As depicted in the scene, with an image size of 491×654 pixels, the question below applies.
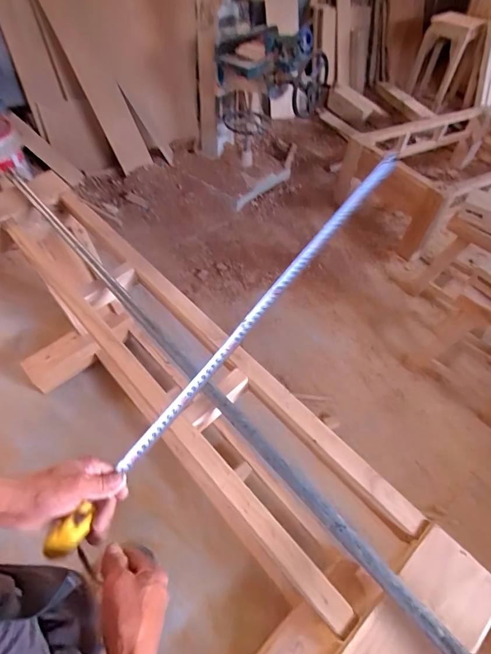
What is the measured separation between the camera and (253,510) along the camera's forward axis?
1.834 feet

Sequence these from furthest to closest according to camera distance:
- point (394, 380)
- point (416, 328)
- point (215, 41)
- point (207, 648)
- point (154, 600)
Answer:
point (215, 41)
point (416, 328)
point (394, 380)
point (207, 648)
point (154, 600)

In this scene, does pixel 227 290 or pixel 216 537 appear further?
pixel 227 290

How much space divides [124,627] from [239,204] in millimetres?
2595

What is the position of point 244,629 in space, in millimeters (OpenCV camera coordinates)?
(-2, 852, 1025)

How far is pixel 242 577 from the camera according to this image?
1.089 metres

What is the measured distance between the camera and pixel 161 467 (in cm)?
124.9

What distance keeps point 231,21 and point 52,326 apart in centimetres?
203.4

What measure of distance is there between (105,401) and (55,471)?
1.193 metres

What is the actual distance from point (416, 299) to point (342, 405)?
881 millimetres

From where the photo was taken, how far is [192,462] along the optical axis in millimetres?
1245

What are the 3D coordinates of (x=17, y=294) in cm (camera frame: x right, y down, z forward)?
(-116.6, -16.6, 186.4)

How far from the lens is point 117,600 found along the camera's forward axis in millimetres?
362

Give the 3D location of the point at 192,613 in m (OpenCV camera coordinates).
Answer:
(-0.153, 0.830, 1.054)

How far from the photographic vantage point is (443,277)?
7.283 ft

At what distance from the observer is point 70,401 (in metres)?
1.559

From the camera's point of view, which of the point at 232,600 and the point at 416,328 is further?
the point at 416,328

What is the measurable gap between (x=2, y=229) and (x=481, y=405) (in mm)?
1930

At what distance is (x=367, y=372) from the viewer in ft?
5.576

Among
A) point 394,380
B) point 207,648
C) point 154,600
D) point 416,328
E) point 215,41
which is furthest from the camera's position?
point 215,41

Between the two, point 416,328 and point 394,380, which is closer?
point 394,380

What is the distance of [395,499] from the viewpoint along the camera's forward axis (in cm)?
56.7

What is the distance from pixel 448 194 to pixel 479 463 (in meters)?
1.511
